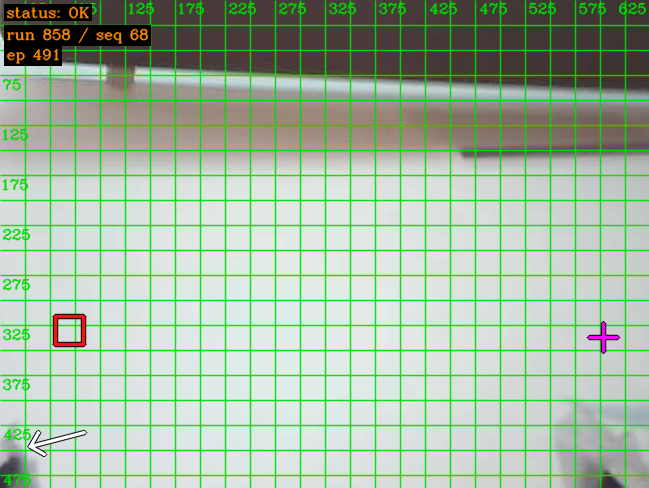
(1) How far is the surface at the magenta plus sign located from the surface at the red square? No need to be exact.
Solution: About 37cm.
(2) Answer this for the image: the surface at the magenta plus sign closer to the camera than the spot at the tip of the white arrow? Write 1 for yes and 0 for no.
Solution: 0
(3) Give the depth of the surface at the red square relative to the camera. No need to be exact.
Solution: About 40cm.
